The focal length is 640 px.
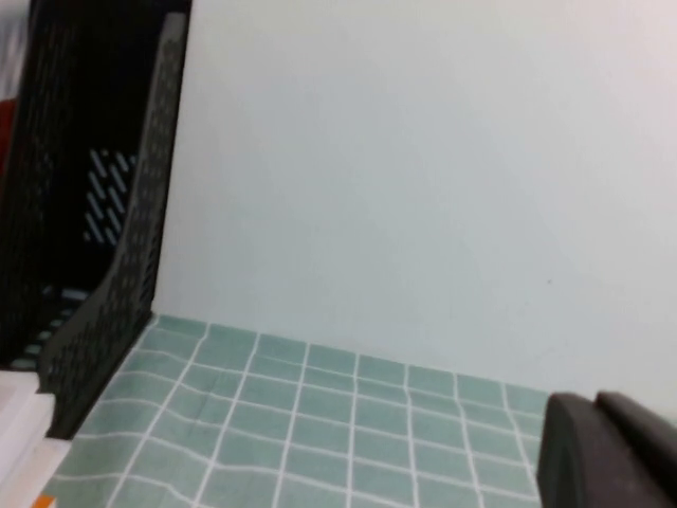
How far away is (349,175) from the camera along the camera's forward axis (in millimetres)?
559

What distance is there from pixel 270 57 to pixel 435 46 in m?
0.133

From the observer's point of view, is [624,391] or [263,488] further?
[624,391]

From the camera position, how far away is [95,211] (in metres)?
0.572

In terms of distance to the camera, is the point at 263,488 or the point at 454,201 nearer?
the point at 263,488

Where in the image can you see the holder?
(107, 266)

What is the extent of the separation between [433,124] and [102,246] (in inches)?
12.41

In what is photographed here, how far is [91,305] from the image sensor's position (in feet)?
1.331

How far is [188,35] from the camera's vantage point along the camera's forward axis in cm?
51.3

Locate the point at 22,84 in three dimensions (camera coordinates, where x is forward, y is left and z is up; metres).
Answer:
(0.435, 0.208, 0.120)

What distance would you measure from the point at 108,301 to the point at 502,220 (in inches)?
13.39

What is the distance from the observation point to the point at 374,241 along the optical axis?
1.915ft

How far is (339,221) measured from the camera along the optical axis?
57.6 centimetres

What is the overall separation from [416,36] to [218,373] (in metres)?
0.322

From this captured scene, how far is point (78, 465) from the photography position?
406mm

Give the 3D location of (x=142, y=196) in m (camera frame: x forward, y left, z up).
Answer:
(0.470, 0.138, 0.048)

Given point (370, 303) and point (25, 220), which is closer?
point (25, 220)

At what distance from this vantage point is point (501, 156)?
550mm
